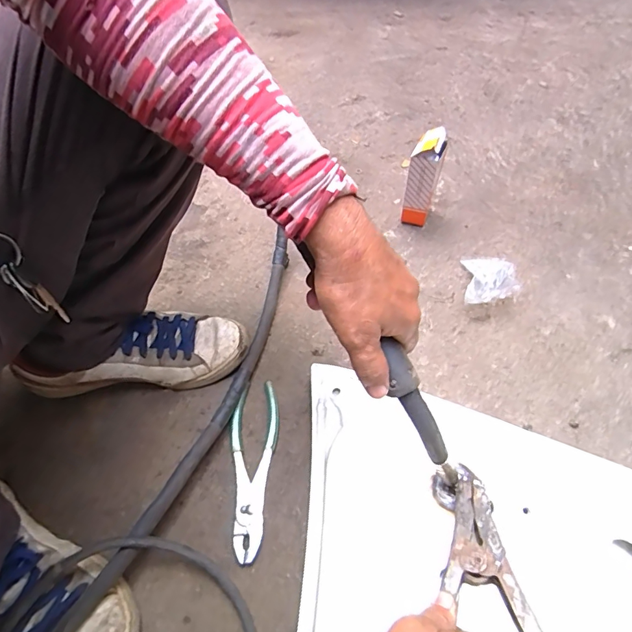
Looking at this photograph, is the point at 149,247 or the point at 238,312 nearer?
the point at 149,247

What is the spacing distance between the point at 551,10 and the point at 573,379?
103.3 cm

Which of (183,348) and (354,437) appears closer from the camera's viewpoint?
(354,437)

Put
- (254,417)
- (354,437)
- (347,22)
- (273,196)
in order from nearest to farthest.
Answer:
(273,196) < (354,437) < (254,417) < (347,22)

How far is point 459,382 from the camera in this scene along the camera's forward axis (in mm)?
536

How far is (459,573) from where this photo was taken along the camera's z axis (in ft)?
1.120

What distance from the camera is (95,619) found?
0.392 meters

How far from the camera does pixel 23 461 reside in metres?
0.510

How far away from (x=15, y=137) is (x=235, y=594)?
43.7cm

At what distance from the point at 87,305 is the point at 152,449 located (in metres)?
0.195

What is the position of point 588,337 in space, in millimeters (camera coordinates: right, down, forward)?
(361, 29, 566)

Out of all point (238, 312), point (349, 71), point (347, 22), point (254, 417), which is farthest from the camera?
point (347, 22)

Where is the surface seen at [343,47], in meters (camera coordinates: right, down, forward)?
(0.068, -0.663, 1.055)

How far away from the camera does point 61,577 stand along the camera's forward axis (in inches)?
15.59

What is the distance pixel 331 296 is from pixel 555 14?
1.215 m

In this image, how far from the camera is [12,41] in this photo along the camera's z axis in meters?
0.290

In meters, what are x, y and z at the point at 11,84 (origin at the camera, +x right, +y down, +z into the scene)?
(-0.211, -0.160, 0.296)

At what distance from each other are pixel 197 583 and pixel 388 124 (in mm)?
813

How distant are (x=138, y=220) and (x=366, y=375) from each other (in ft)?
0.811

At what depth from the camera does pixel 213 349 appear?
544mm

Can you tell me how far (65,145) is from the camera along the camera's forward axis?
311 millimetres

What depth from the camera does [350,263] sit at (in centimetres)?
27.1
